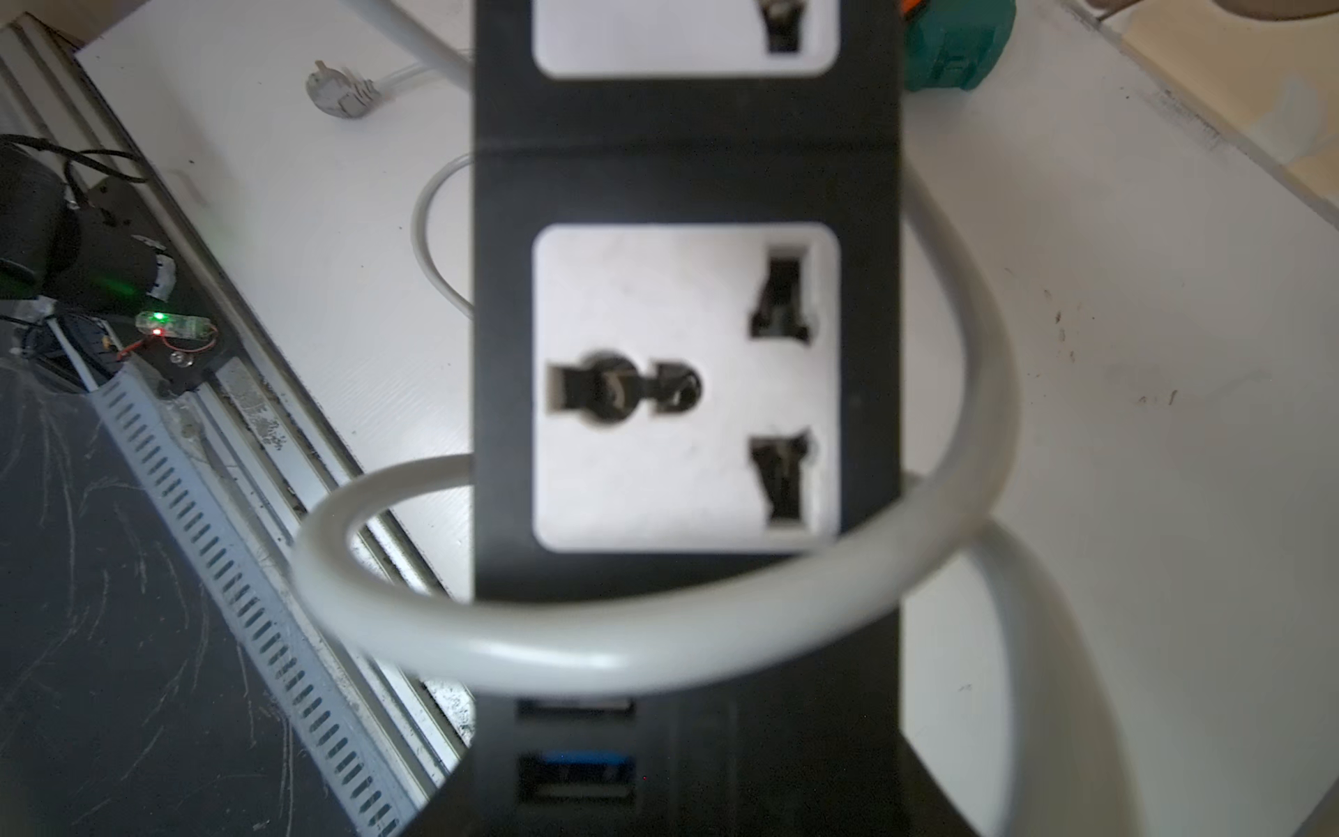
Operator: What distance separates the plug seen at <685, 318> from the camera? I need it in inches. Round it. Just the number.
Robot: 2
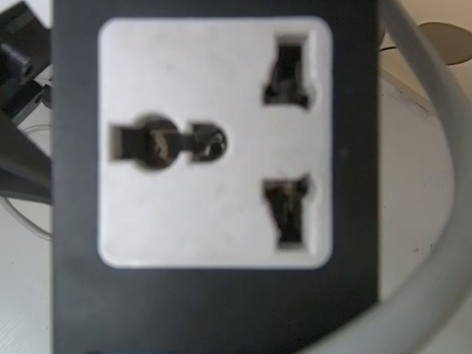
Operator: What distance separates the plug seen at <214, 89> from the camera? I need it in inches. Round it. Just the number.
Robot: 2
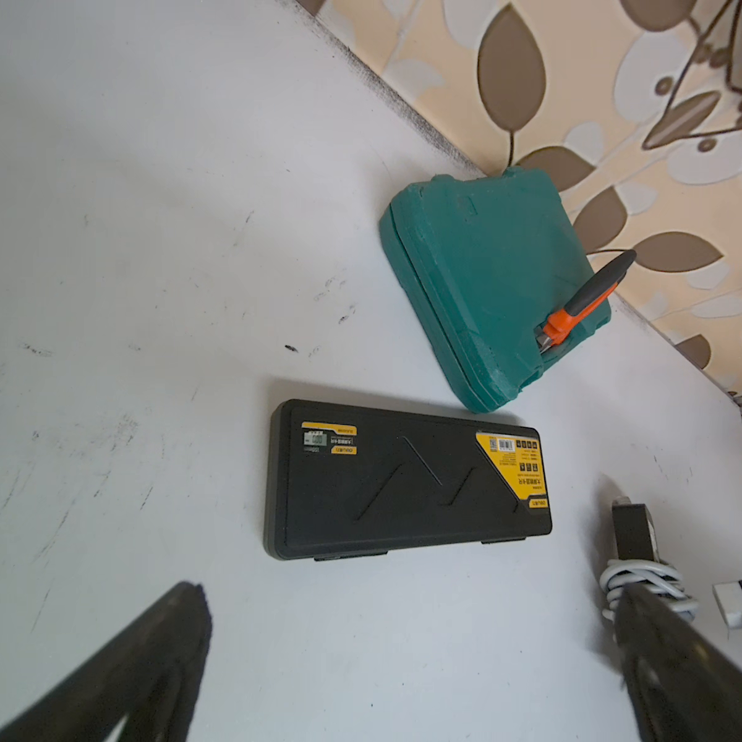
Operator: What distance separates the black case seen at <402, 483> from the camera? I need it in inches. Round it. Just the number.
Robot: 11
